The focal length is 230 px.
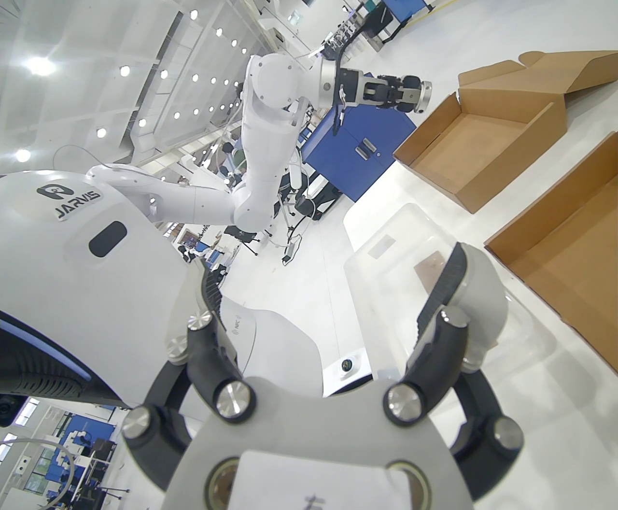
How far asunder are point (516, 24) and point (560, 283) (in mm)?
2948

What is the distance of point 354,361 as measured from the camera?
92.1 centimetres

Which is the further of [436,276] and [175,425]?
[436,276]

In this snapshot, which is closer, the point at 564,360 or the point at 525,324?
the point at 564,360

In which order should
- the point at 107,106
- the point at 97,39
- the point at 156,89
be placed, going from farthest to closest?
1. the point at 156,89
2. the point at 107,106
3. the point at 97,39

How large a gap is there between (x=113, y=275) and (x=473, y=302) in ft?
1.18

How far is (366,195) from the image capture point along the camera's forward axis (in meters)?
0.76

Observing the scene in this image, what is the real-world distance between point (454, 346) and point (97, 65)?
529.8cm

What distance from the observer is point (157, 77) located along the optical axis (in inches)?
172.23

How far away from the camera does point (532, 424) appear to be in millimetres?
231

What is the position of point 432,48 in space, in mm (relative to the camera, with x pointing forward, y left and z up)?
(3022, -1602, 2651)

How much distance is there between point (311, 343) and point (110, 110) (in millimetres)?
5690

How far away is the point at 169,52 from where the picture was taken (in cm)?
422.5

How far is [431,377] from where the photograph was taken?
6.4cm

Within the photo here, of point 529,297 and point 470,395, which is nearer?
point 470,395

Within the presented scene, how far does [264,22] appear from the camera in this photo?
16.924ft

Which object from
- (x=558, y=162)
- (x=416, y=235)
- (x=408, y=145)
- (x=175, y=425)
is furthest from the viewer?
(x=408, y=145)

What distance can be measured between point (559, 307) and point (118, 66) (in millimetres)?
5655

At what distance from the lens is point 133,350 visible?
10.65 inches

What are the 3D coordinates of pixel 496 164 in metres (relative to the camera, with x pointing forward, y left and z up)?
(0.384, -0.308, 0.133)

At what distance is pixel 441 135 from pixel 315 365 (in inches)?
26.41

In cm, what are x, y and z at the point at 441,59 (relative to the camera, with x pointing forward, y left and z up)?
(265.2, -149.9, 218.5)

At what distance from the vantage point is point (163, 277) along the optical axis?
1.083ft
